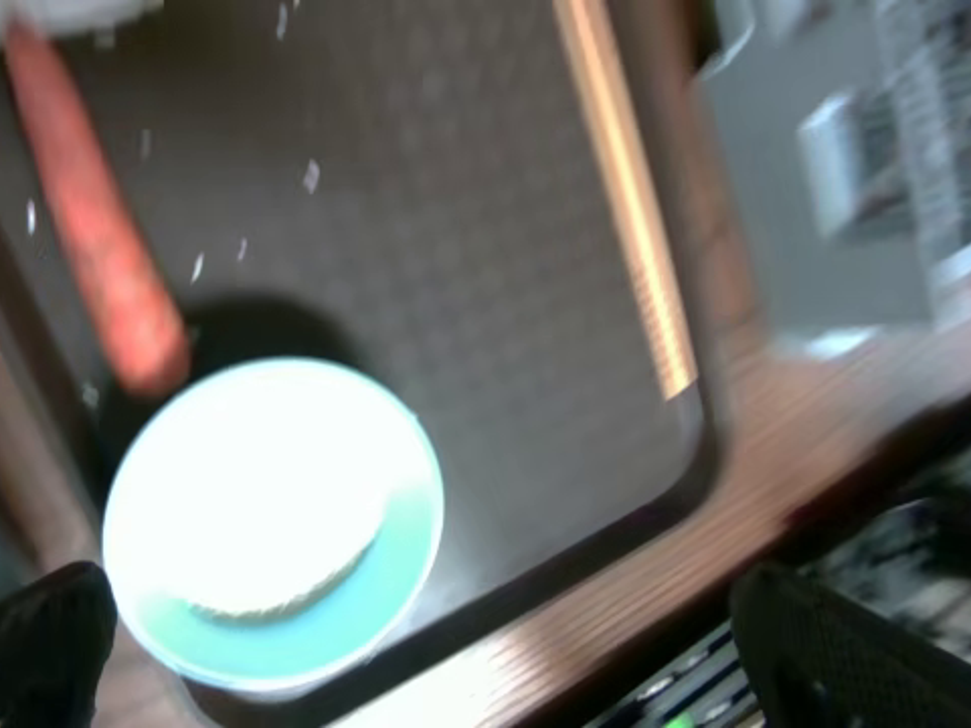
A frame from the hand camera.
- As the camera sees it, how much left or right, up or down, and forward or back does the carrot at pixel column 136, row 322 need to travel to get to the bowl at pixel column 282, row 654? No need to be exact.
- 45 mm to the right, 128 mm down and 26 mm forward
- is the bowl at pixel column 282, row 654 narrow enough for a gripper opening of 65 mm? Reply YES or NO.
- NO
